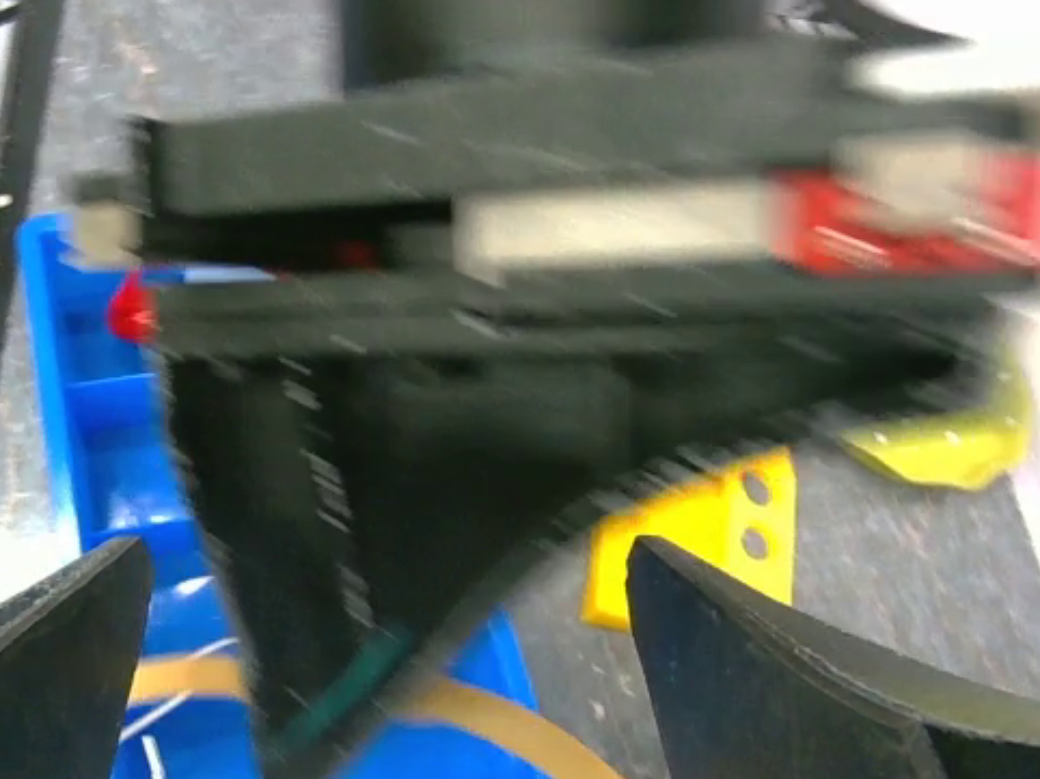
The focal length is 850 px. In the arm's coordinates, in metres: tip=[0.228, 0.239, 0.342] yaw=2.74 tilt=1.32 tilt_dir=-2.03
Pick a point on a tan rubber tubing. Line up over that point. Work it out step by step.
Tan rubber tubing: at (475, 711)
Spot straight below the gripper: (386, 566)
Gap right in the image ≈ 0.013 m
Gap up in the image ≈ -0.025 m
Image right, in the arm's axes = (cos(yaw), sin(yaw)) = (cos(2.74), sin(2.74)) = (-0.920, 0.391)
Image up, in the arm's axes = (-sin(yaw), cos(yaw)) = (-0.391, -0.920)
Move = gap right * image right + gap up * image up = 0.013 * (-0.920, 0.391) + (-0.025) * (-0.391, -0.920) = (-0.002, 0.028) m
New position = tip + move = (0.228, 0.239) + (-0.002, 0.028) = (0.226, 0.267) m
Distance to move = sqrt((-0.002)^2 + 0.028^2) = 0.028 m
Lined up to begin with (within 0.02 m)? 0.028 >= 0.02, so no
